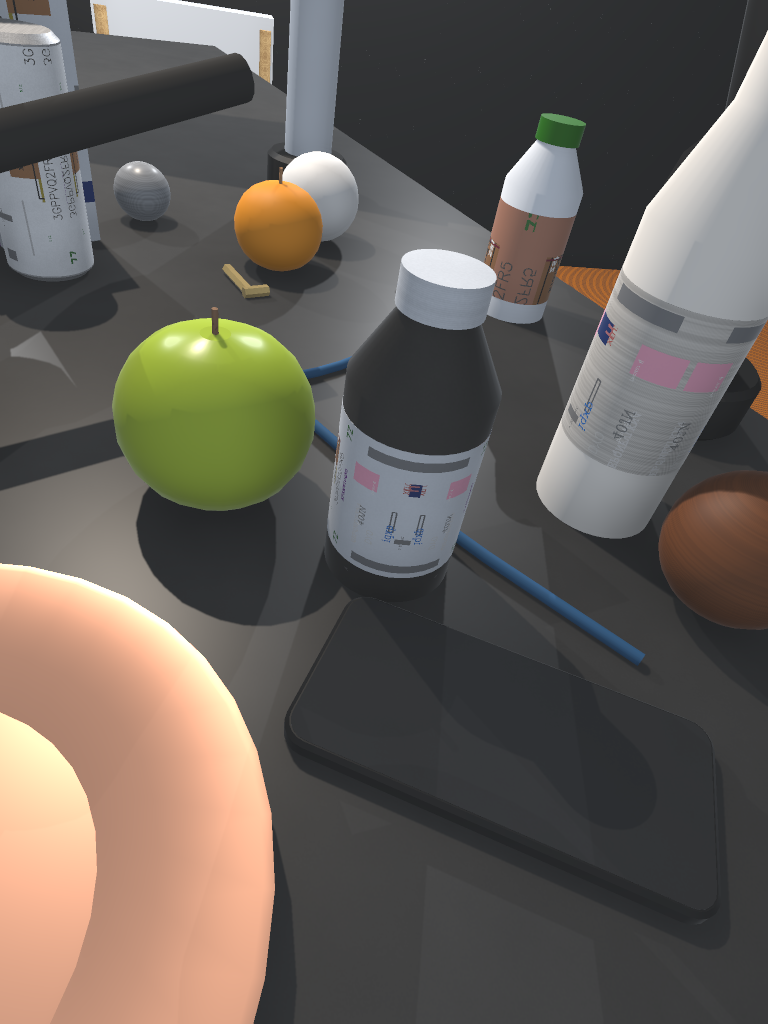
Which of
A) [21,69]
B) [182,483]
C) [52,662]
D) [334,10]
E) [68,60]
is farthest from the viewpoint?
[334,10]

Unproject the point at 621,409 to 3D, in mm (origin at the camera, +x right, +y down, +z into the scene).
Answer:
(101, -44, 270)

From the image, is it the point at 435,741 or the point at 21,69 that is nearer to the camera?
the point at 435,741

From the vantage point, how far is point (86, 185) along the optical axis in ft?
1.48

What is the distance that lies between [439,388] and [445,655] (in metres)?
0.10

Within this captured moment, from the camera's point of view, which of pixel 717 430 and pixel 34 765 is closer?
pixel 34 765

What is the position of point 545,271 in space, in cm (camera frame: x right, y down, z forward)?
(11.7, -17.4, 45.9)

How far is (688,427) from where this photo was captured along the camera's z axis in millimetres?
271

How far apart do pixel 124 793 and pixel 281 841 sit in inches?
1.87

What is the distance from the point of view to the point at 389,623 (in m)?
0.24

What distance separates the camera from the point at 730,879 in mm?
199

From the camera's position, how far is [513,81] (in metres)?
2.47

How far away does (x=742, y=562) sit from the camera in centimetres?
24.0

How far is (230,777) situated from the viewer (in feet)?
0.60

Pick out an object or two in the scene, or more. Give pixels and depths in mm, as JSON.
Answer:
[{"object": "hex key", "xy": [244, 285], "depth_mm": 445}]

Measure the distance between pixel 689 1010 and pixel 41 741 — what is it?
0.654 feet

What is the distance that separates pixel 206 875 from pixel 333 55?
63.2cm

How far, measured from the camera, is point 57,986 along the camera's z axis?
15.2 centimetres
